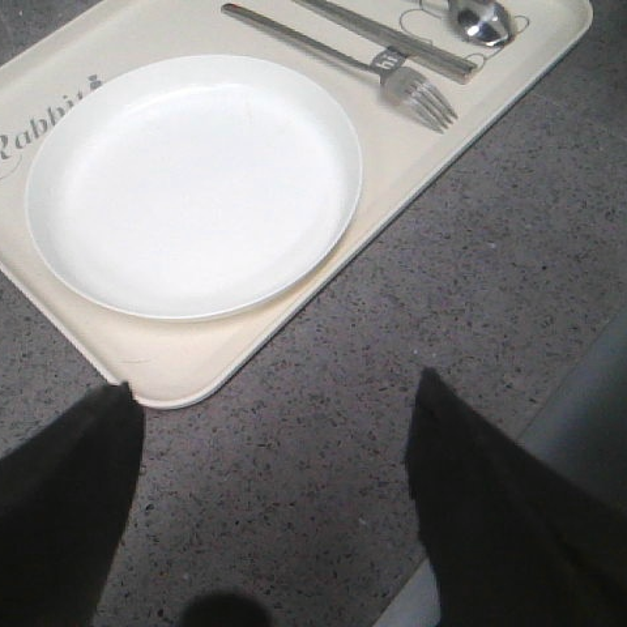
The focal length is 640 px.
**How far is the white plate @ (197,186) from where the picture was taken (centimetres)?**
36.6 cm

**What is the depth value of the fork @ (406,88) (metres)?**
0.374 m

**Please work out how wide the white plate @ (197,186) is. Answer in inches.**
7.2 in

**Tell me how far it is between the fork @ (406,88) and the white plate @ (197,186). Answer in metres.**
0.134 m

